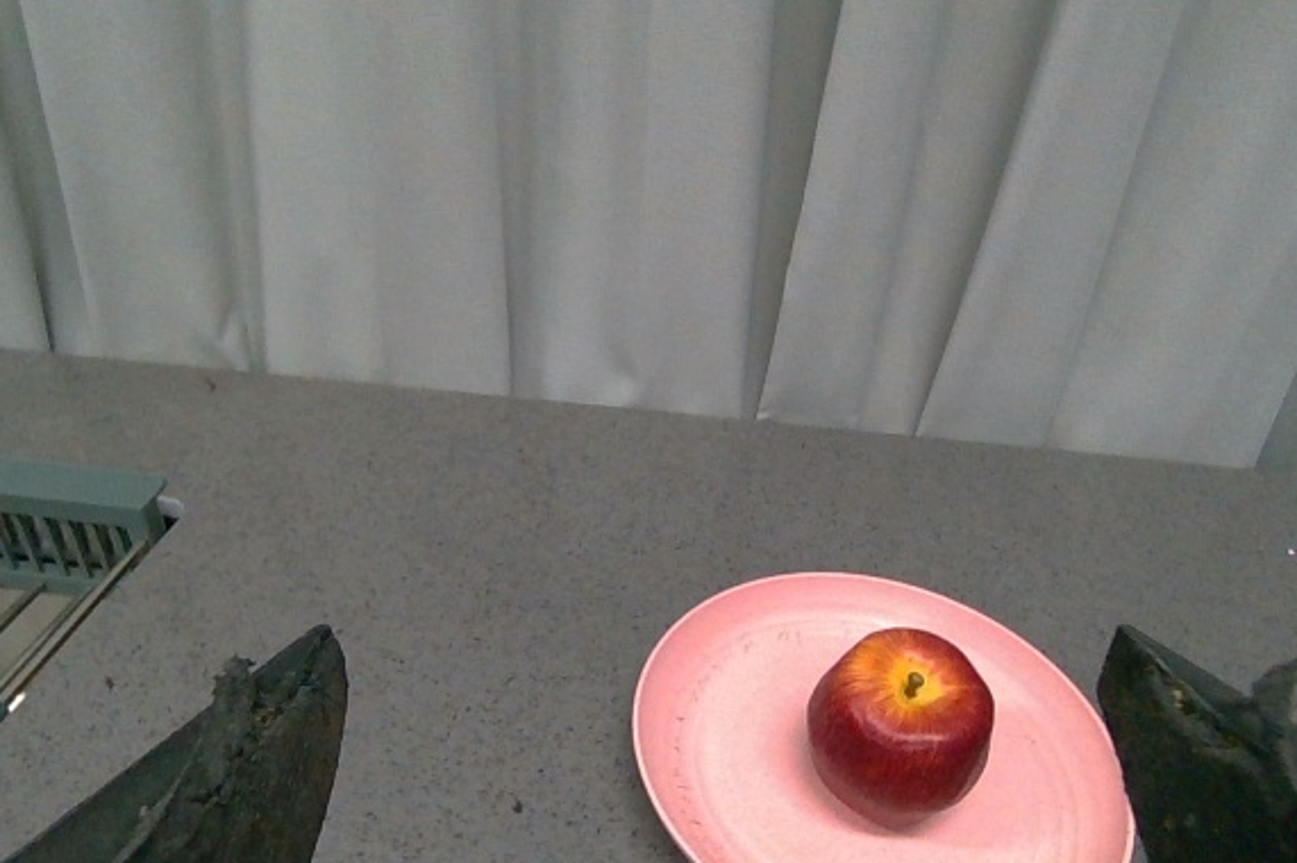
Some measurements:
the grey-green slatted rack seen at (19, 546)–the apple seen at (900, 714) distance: 60 cm
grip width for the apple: 8 cm
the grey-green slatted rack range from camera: 63 cm
